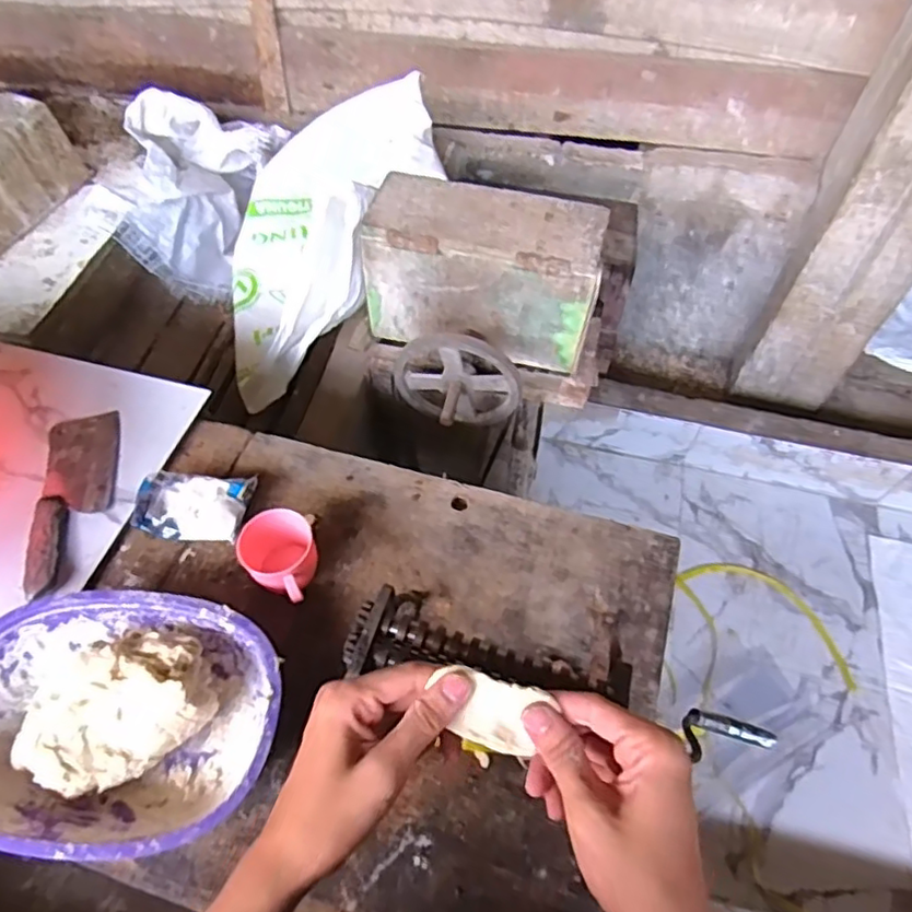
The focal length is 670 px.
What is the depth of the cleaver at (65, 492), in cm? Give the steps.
Edge pixels: (78, 418), (43, 595)
Physical size ≈ 20.8 cm
Apparent size = sqrt((78 - 43)^2 + (595 - 418)^2) = 180 px
Distance = focal length * physical size / apparent size = 670 * 20.8 / 180 = 77.4 cm
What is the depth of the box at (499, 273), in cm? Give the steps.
Edge pixels: (360, 248), (599, 291)
Physical size ≈ 38.5 cm
Apparent size = sqrt((599 - 360)^2 + (291 - 248)^2) = 243 px
Distance = focal length * physical size / apparent size = 670 * 38.5 / 243 = 106.2 cm
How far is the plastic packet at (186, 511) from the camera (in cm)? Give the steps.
Edge pixels: (134, 504), (246, 510)
Physical size ≈ 12.7 cm
Apparent size = sqrt((246 - 134)^2 + (510 - 504)^2) = 112 px
Distance = focal length * physical size / apparent size = 670 * 12.7 / 112 = 76.0 cm
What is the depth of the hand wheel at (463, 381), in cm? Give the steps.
Edge pixels: (391, 379), (520, 379)
Physical size ≈ 20.0 cm
Apparent size = 520 - 391 = 129 px
Distance = focal length * physical size / apparent size = 670 * 20.0 / 129 = 103.9 cm
